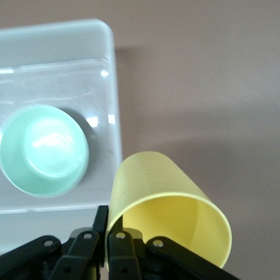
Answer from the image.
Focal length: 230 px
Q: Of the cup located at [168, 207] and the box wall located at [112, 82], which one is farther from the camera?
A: box wall
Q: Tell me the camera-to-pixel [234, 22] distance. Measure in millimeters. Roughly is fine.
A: 329
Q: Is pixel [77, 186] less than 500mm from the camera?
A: Yes
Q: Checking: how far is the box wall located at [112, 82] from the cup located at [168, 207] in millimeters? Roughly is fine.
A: 138
